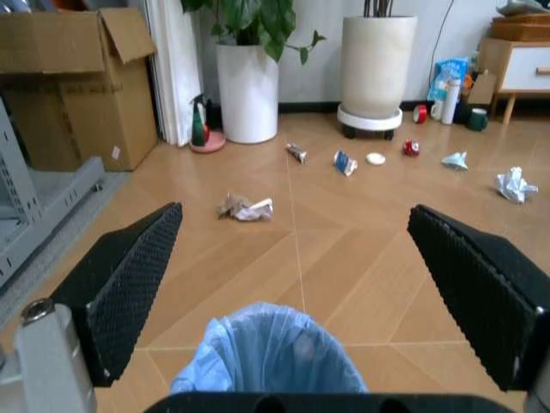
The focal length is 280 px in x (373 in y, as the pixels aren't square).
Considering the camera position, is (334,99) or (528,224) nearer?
(528,224)

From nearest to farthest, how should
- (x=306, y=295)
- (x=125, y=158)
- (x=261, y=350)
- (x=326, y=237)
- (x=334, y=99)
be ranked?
(x=261, y=350) → (x=306, y=295) → (x=326, y=237) → (x=125, y=158) → (x=334, y=99)

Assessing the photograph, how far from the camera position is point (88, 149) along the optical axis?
127.6 centimetres

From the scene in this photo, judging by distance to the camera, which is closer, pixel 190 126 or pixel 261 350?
pixel 261 350

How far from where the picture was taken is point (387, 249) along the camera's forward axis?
2.981 feet

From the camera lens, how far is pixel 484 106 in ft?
5.67

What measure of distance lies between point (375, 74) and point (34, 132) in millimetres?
1669

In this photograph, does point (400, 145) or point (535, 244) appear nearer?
point (535, 244)

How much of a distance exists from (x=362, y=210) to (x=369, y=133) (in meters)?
0.73

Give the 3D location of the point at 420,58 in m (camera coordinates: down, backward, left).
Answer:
(-0.776, -1.893, -1.023)

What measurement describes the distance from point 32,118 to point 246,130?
3.247 ft

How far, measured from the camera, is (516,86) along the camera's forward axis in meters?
1.66

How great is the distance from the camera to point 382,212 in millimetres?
1070

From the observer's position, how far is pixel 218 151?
1.52 meters

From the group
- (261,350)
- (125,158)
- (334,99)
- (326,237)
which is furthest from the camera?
(334,99)

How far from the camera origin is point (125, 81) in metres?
1.25

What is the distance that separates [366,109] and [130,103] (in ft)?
4.01

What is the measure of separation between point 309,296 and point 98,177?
1001 mm

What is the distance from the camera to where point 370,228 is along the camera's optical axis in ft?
3.27

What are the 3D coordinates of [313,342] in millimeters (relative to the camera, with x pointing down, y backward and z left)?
(148, -402, -59)

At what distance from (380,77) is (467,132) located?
684mm

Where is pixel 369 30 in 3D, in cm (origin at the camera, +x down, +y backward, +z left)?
(-67.2, -138.8, -49.2)

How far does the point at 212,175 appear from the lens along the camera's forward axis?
130.4 centimetres
